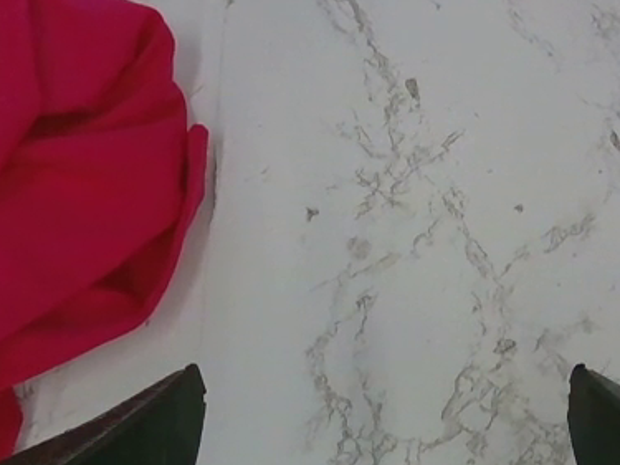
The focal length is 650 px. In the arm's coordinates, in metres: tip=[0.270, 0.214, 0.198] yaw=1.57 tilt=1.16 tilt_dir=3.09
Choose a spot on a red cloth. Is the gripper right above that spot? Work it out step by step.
Red cloth: pixel (37, 162)
Where the gripper would land: (347, 442)
Error right in the picture ≈ -0.145 m
Error up in the picture ≈ 0.120 m
Picture right, in the arm's axes = (cos(yaw), sin(yaw)) = (cos(1.57), sin(1.57)) = (0.001, 1.000)
Picture up, in the arm's axes = (-sin(yaw), cos(yaw)) = (-1.000, 0.001)
Move = error right × picture right + error up × picture up = -0.145 × (0.001, 1.000) + 0.120 × (-1.000, 0.001) = (-0.120, -0.145) m
New position = tip + move = (0.270, 0.214) + (-0.120, -0.145) = (0.150, 0.069) m
Distance to move = √((-0.120)² + (-0.145)²) = 0.188 m
Lined up (within 0.02 m)? 0.188 ≥ 0.02, so no
